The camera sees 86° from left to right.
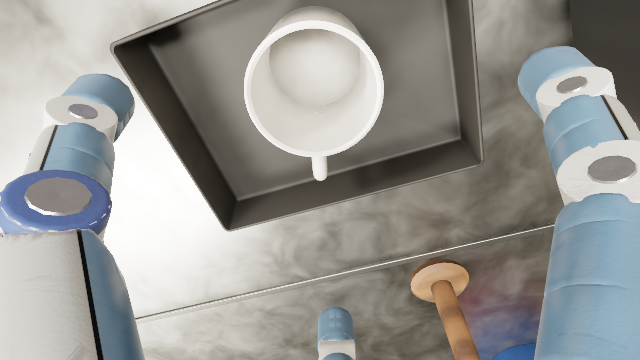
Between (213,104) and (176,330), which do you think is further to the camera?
(176,330)

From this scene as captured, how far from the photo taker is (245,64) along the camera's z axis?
28.7cm

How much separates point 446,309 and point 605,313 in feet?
1.231

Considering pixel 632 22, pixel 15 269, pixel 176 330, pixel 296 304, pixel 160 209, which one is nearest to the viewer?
pixel 15 269

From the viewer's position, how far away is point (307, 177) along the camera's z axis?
0.349 meters

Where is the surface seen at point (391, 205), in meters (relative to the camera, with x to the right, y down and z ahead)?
(0.078, 0.028, 0.373)

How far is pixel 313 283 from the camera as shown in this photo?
16.97 inches

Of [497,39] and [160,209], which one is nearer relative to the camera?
[497,39]

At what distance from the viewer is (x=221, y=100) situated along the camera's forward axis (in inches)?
11.97

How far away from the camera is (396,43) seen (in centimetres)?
27.9

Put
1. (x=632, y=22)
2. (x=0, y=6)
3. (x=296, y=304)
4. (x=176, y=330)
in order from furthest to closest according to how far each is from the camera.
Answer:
(x=176, y=330), (x=296, y=304), (x=0, y=6), (x=632, y=22)

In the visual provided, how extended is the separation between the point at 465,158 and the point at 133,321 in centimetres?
29.0

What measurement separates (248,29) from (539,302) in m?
0.493

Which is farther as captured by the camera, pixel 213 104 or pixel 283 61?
pixel 213 104

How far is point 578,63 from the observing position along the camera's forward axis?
3.66 inches

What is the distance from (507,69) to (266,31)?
0.672 ft

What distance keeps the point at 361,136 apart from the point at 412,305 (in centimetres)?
32.7

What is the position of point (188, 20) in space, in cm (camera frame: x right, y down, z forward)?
(-10.3, -12.4, 26.8)

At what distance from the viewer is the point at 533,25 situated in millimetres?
274

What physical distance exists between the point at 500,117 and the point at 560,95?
25.5 centimetres

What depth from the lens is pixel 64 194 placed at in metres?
0.068

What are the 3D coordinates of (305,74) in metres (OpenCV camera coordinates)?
(-0.012, -0.087, 0.285)

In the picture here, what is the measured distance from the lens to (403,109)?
31.0 centimetres
